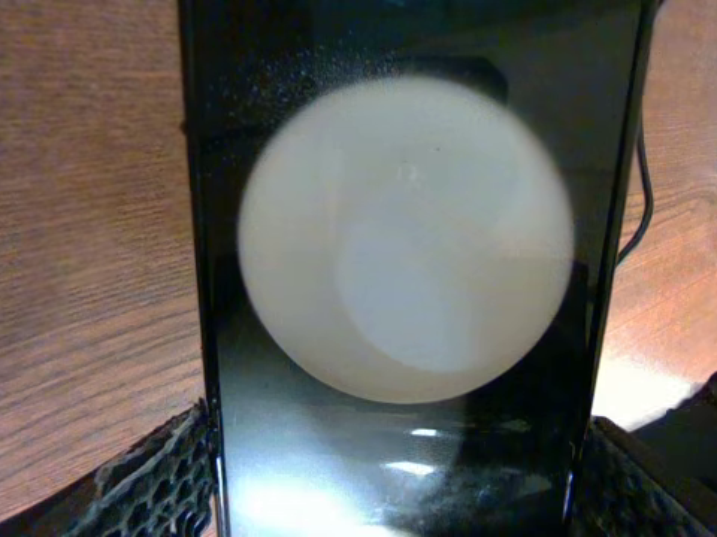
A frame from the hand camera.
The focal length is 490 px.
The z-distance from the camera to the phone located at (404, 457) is 96 mm.
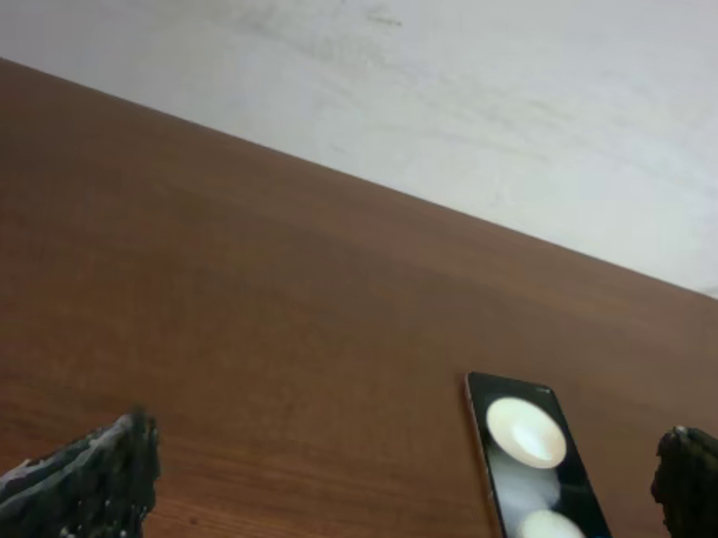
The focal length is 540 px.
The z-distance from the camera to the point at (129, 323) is 343 mm.
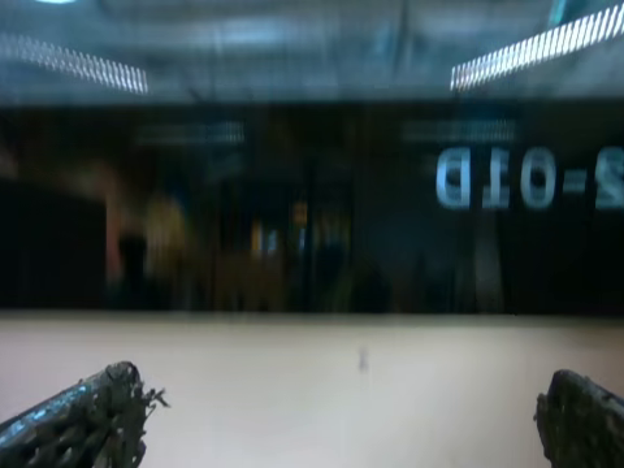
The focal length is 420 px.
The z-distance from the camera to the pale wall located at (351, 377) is 721 mm.
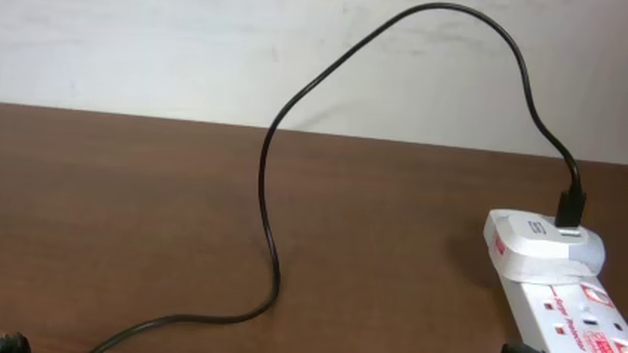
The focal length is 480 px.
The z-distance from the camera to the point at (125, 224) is 416 mm.
